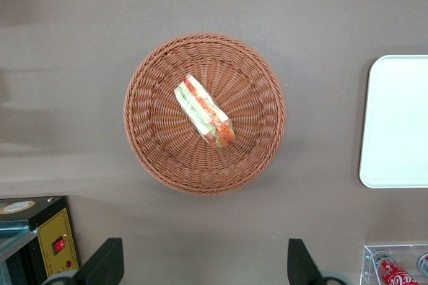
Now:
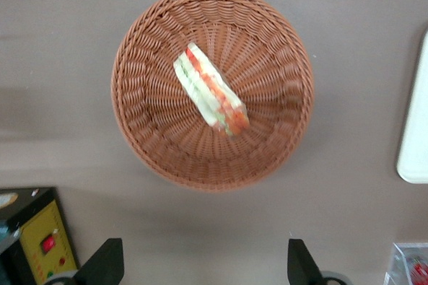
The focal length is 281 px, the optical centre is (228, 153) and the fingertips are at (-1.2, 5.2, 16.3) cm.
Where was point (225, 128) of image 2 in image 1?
[215, 139]
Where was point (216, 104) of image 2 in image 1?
[209, 118]
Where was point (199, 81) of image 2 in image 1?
[195, 102]
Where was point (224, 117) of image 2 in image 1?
[215, 129]
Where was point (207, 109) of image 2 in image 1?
[201, 122]
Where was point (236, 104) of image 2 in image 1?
[224, 118]
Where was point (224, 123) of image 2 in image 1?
[214, 134]
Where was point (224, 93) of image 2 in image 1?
[214, 110]
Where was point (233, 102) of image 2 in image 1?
[222, 117]
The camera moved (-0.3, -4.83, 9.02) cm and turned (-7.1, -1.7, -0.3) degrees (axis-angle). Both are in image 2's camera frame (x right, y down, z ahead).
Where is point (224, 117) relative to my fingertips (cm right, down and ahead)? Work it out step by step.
In image 1: (215, 129)
Lens distortion: small
Without the rotation = (215, 129) rotated by (7.1, 1.7, 0.3) degrees = (223, 93)
Parallax in y = 93 − 117 = -24 px
Pixels from centre = 93 − 153 = -60 px
Depth = (focal length × move down − pixels from centre × move ahead) / parallax = (281 × (-4.83) − (-60) × 9.02) / (-24) = (-1357.23 − (-541.2)) / (-24) = -816.03 / (-24) = 34.0 cm
Right of the camera = (x − centre x) × depth / focal length = (224 − 228) × 34.0 / 281 = -0.5 cm
Down from the camera = (y − centre y) × depth / focal length = (117 − 153) × 34.0 / 281 = -4.4 cm
From the fingertips = (right, down, depth) − fingertips = (-0.5, -4.4, 34.0) − (-1.2, 5.2, 16.3) = (0.7, -9.6, 17.7) cm
Between the fingers? no
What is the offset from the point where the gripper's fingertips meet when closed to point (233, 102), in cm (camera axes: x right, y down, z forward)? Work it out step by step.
In image 1: (222, 117)
Lens distortion: small
Without the rotation = (222, 117) rotated by (7.1, 1.7, 0.3) degrees = (231, 81)
Parallax in y = 81 − 102 = -21 px
Pixels from centre = 81 − 153 = -72 px
Depth = (focal length × move down − pixels from centre × move ahead) / parallax = (281 × (-4.83) − (-72) × 9.02) / (-21) = (-1357.23 − (-649.44)) / (-21) = -707.79 / (-21) = 33.7 cm
Right of the camera = (x − centre x) × depth / focal length = (233 − 228) × 33.7 / 281 = 0.6 cm
Down from the camera = (y − centre y) × depth / focal length = (102 − 153) × 33.7 / 281 = -6.1 cm
From the fingertips = (right, down, depth) − fingertips = (0.6, -6.1, 33.7) − (-1.2, 5.2, 16.3) = (1.8, -11.3, 17.4) cm
Between the fingers? no
